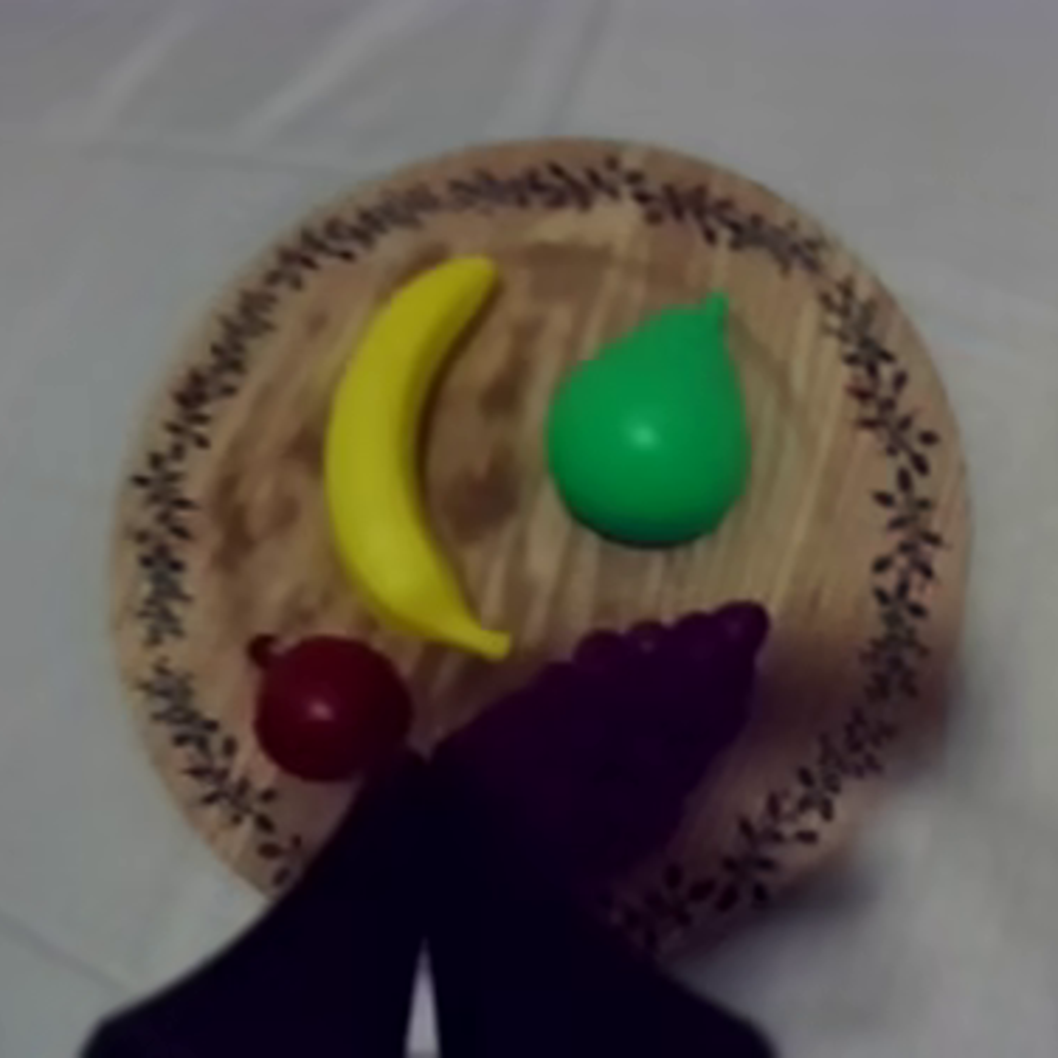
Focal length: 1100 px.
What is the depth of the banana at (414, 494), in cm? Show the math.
True span ≈ 12.4 cm
Edge pixels: (407, 281), (420, 636)
Span in the image = √((420 − 407)² + (636 − 281)²) = 355 px
Distance = focal length × true span / span in the image = 1100 × 12.4 / 355 = 38.4 cm
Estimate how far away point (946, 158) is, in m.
0.383
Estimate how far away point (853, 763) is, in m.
0.317
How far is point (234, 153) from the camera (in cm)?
45.7
